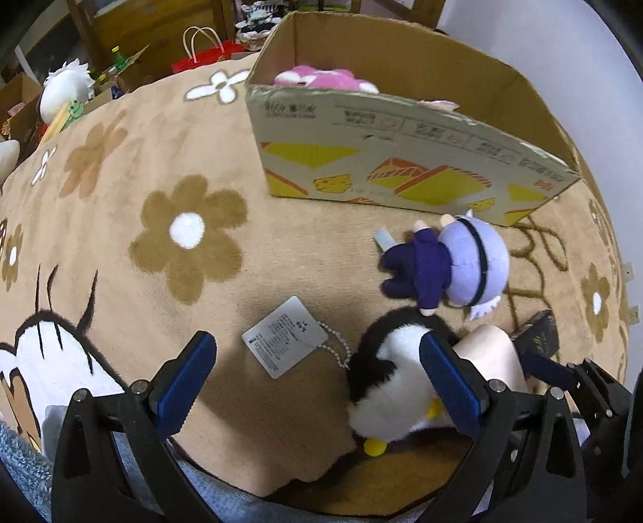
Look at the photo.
Find the depth of point [381, 448]. Answer: 131 mm
If you measured from the camera, would point [319, 447] or point [500, 386] be closer? Answer: Point [500, 386]
Find the real distance, not the image one, between point [500, 386] and point [197, 422]. Answer: 194 mm
Check whether the distance from the camera to point [197, 422] is below 73 mm. (Y/N) Answer: N
What distance is point [146, 370] from the camera at? Answer: 151 mm
I'd like the distance from the camera to point [460, 295]. Answer: 153 mm
the depth at point [461, 251]? Answer: 148 mm
